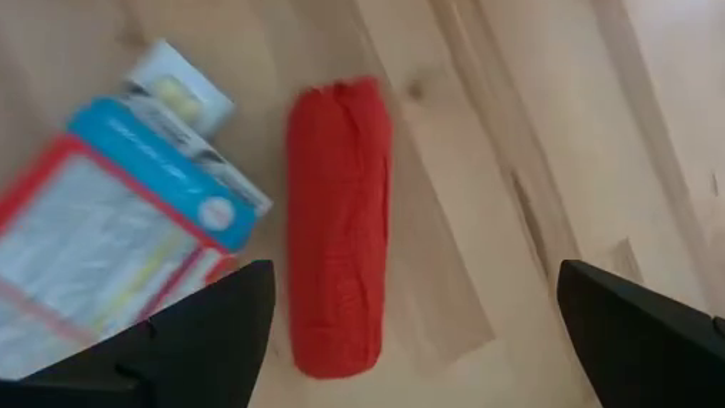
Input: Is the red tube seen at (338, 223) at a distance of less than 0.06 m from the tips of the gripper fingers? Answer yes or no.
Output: No.
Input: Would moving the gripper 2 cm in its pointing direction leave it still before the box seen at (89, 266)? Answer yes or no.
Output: Yes.
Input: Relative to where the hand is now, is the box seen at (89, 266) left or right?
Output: I'd say left.
